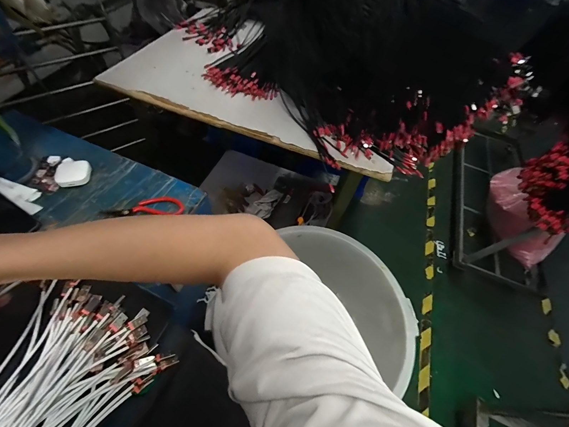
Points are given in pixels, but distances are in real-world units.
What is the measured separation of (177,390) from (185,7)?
3.797 ft

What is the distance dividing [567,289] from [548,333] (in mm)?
225

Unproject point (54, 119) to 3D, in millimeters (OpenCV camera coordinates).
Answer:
(-1222, -502, 1390)

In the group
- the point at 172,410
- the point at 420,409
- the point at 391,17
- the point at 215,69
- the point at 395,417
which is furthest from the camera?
the point at 420,409

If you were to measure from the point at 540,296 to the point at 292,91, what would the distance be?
1.547 m

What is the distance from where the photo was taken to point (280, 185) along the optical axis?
1414 millimetres

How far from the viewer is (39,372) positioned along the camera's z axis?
1.017 feet

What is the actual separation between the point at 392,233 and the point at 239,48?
3.932ft

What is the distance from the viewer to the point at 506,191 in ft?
4.378

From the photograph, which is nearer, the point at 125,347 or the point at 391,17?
the point at 125,347

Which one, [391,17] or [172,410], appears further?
[391,17]

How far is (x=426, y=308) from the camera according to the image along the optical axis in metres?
1.330

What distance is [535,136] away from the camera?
1.529 metres

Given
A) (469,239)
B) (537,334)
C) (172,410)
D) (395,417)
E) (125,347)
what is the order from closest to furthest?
(395,417) < (125,347) < (172,410) < (537,334) < (469,239)

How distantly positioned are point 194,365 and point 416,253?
133.2 centimetres

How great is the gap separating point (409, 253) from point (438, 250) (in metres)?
0.164

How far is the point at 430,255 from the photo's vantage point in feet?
4.921

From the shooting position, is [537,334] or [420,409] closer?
[420,409]

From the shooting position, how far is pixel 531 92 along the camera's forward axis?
1.290m

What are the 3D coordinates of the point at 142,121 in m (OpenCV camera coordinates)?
(-0.797, -0.515, 1.485)

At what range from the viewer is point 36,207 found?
1.505 ft

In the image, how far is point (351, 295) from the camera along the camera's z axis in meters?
0.815

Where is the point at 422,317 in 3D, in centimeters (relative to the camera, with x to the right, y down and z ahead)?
(65.8, 49.5, 132.7)
